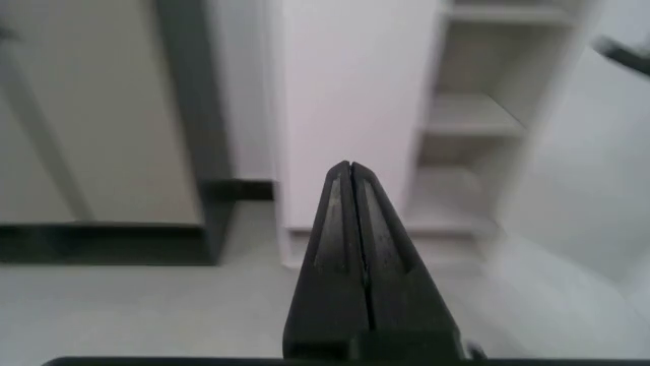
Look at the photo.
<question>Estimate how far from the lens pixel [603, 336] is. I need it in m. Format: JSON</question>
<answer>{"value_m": 0.698}</answer>
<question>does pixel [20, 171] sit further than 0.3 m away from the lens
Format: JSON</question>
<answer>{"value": true}</answer>
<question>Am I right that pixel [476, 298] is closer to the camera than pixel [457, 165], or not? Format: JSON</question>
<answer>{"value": true}</answer>
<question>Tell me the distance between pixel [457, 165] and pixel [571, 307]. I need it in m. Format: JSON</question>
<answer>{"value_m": 0.424}</answer>
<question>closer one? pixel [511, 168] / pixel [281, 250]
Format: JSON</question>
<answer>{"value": "pixel [511, 168]"}</answer>
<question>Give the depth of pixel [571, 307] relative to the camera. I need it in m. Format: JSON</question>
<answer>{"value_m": 0.747}</answer>
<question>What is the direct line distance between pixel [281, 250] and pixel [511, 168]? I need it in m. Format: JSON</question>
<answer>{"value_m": 0.565}</answer>
